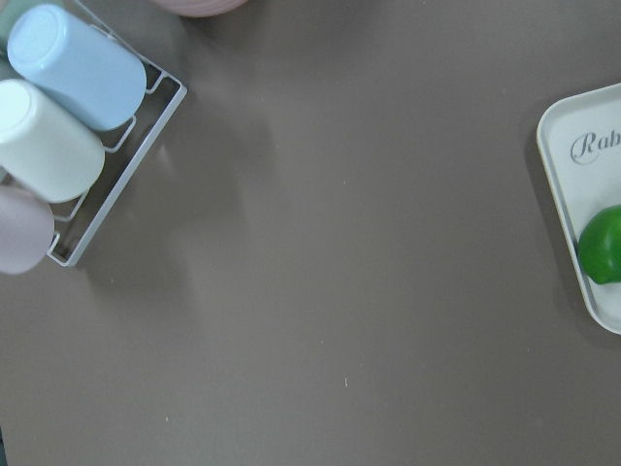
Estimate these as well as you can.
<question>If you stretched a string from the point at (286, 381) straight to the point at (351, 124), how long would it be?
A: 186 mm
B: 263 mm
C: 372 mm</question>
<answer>B: 263 mm</answer>
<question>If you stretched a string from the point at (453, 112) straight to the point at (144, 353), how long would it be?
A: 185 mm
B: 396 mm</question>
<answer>B: 396 mm</answer>
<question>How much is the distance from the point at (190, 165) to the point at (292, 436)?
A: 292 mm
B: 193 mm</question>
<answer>A: 292 mm</answer>
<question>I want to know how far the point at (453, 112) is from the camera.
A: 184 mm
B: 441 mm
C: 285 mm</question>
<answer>B: 441 mm</answer>
